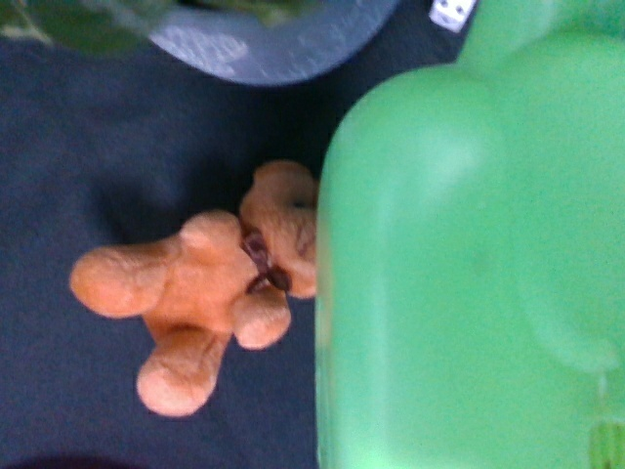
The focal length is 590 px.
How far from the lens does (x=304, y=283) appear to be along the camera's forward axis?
0.253 m

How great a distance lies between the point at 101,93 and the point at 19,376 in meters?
0.146

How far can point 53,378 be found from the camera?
0.296 meters

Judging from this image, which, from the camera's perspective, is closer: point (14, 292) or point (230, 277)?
point (230, 277)

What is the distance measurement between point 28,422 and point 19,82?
0.553 ft

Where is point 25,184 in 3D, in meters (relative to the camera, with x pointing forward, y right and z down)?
(0.298, -0.143, -0.026)

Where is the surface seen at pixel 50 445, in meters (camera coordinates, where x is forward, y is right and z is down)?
(0.296, -0.130, 0.103)

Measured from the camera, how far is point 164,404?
230 millimetres

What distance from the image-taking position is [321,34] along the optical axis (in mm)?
233

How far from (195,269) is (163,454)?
0.106 m

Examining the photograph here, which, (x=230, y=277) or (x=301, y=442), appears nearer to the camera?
(x=230, y=277)

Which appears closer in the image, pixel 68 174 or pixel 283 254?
pixel 283 254

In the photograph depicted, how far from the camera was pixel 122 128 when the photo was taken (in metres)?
0.296

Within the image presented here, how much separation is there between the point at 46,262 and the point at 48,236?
1.3cm

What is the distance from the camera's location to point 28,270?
0.297 m

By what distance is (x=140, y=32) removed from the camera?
0.130 meters

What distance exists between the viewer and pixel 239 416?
0.960 ft

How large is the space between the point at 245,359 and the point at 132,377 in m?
0.057

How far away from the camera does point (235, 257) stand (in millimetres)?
249

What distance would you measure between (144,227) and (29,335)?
0.078m

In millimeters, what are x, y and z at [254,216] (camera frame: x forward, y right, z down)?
(245, -25, -8)
